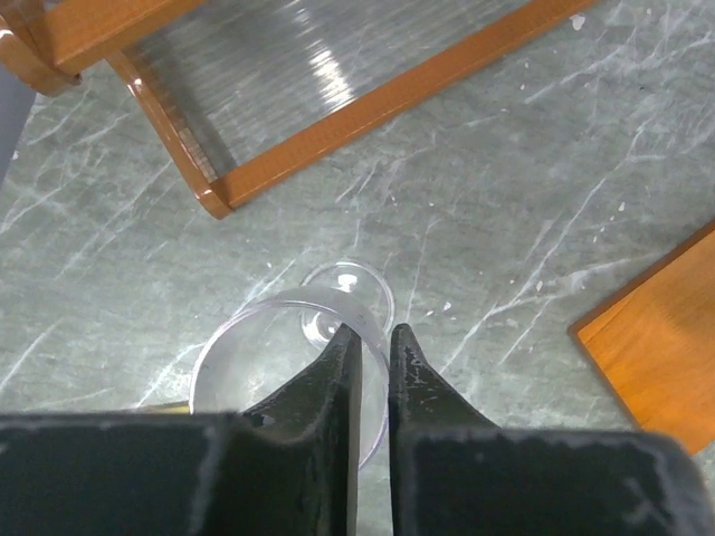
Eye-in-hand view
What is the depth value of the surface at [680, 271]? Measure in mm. 307 mm.
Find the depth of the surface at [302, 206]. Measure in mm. 336 mm.
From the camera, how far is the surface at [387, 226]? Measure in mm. 334 mm.
